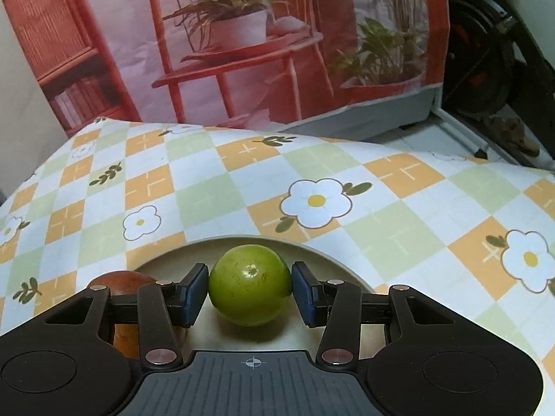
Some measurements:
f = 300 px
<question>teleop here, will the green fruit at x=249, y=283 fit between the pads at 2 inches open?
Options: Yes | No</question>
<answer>Yes</answer>
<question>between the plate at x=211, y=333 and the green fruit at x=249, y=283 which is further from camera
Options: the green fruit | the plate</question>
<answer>the plate</answer>
